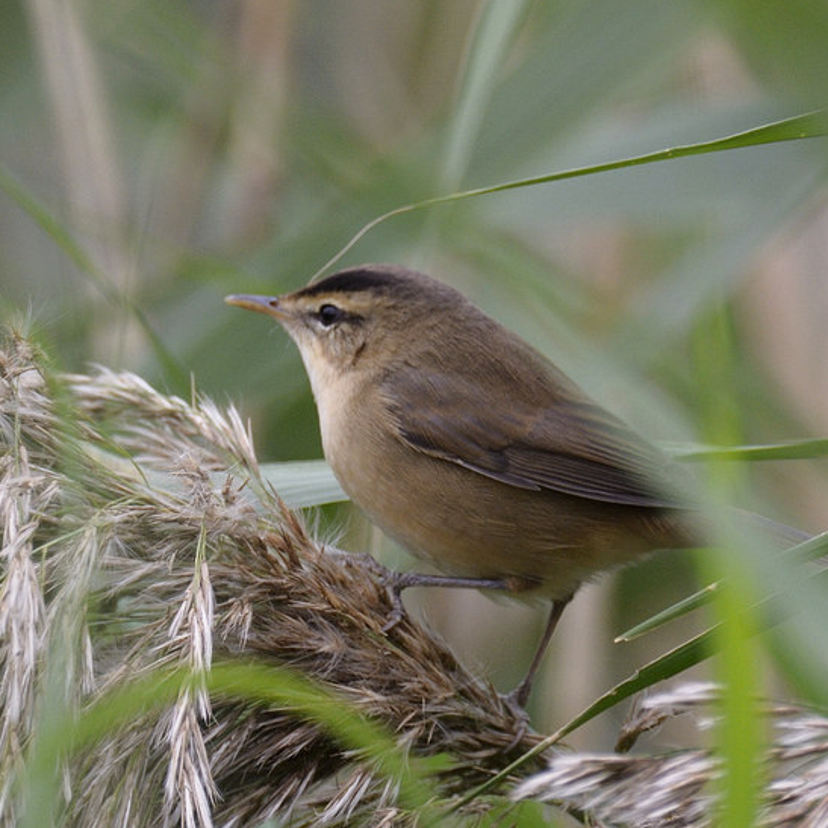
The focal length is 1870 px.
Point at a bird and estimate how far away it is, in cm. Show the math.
Position in the image: (471, 441)
Edges: (230, 295), (625, 563)
Size in pixels = sqrt((625 - 230)^2 + (563 - 295)^2) = 477 px
Actual size ≈ 8.8 cm
Depth = focal length * actual size / size in pixels = 1870 * 8.8 / 477 = 34.5 cm
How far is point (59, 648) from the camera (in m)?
0.222
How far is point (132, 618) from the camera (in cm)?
24.2
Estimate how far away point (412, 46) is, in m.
0.445
